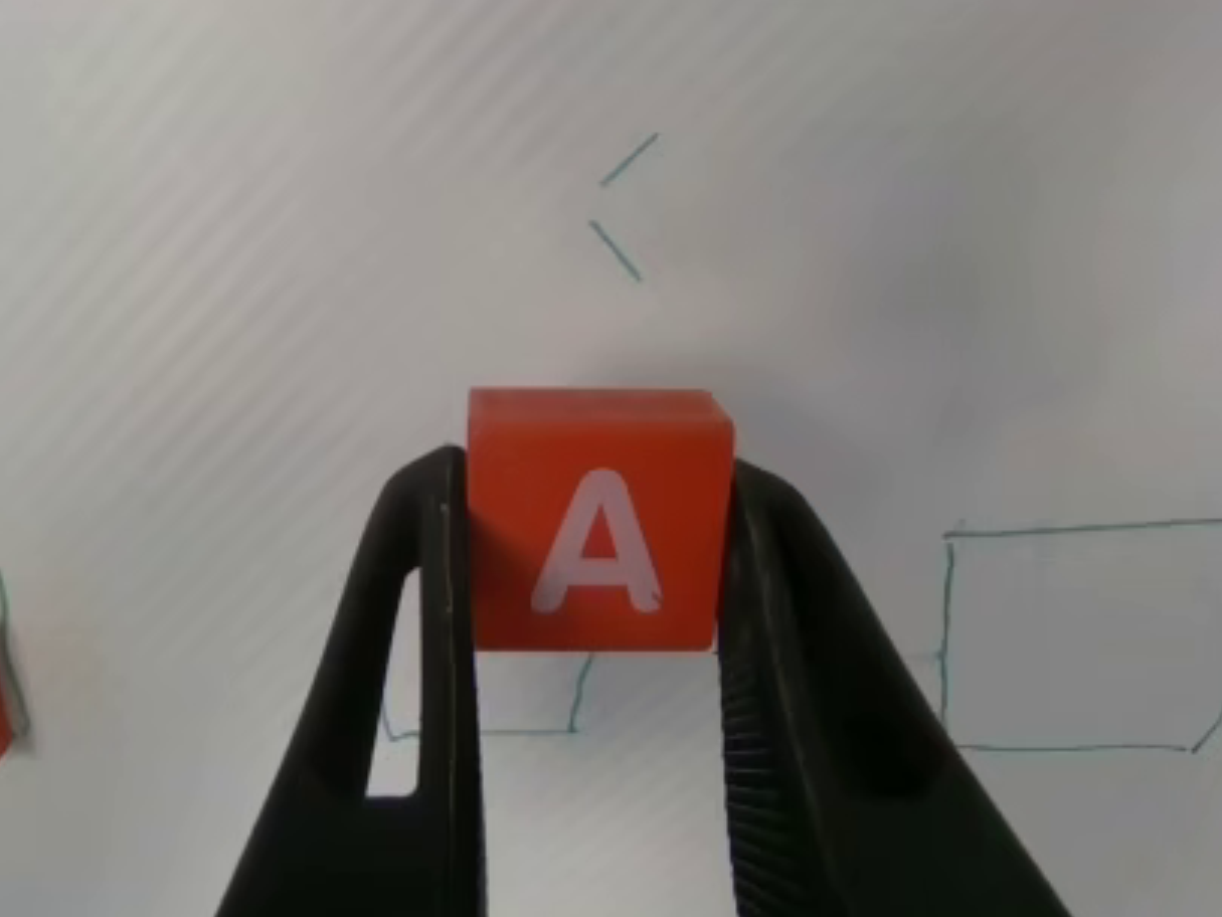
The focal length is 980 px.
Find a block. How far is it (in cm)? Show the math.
Pixel: (595, 466)
Opposite edges: (472, 520), (725, 520)
Apparent size = 725 - 472 = 253 px
Actual size ≈ 2.8 cm
Depth = focal length · actual size / apparent size = 980 · 2.8 / 253 = 10.8 cm
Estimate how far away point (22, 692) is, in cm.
19.1
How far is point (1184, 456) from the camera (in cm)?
17.3
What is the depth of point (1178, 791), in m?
0.199
